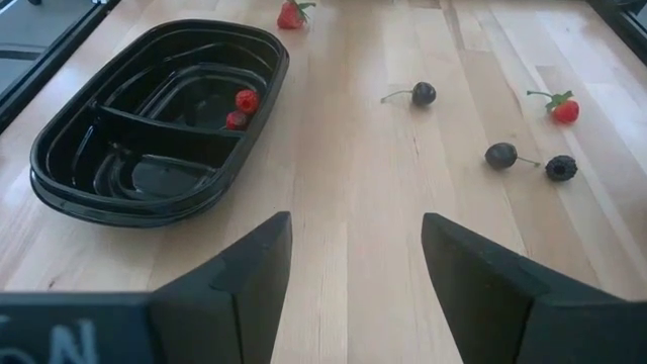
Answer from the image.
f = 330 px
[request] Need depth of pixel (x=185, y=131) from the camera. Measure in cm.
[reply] 26.4
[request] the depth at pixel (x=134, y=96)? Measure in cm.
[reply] 30.8
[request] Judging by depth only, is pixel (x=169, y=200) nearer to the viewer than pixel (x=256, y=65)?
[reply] Yep.
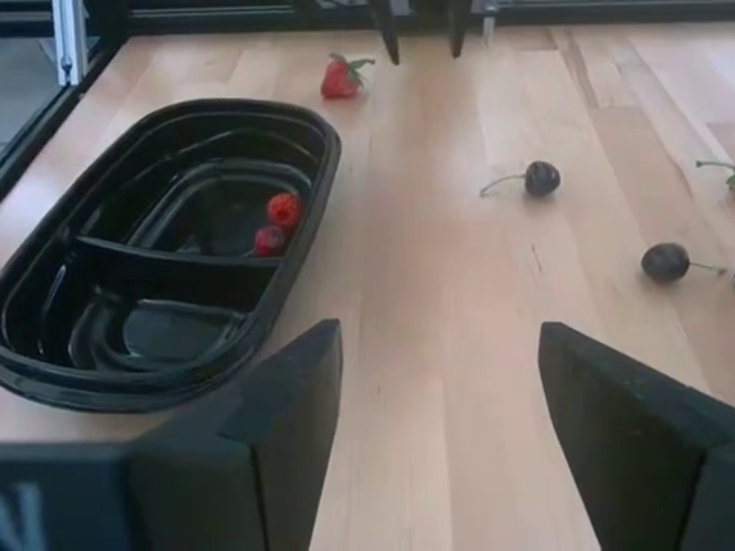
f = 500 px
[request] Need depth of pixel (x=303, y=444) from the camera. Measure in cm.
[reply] 8.6
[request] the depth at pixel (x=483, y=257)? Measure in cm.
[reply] 32.6
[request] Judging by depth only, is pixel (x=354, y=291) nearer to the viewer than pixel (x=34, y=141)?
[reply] Yep.
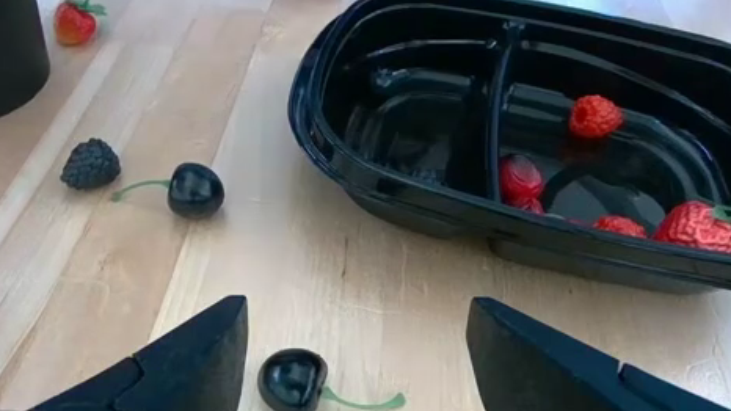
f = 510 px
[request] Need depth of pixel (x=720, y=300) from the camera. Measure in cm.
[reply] 24.4
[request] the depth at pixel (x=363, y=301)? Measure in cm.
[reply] 21.9
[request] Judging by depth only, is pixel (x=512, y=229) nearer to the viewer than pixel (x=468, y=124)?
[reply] Yep.
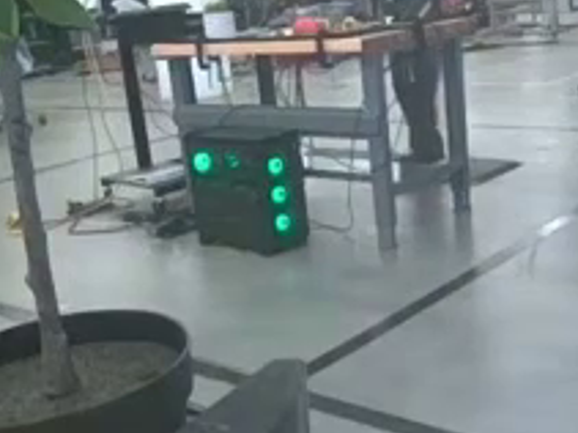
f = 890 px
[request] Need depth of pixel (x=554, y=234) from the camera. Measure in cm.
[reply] 314.2
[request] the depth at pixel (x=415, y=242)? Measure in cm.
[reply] 316.6
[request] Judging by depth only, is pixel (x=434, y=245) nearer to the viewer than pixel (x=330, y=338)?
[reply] Nope.
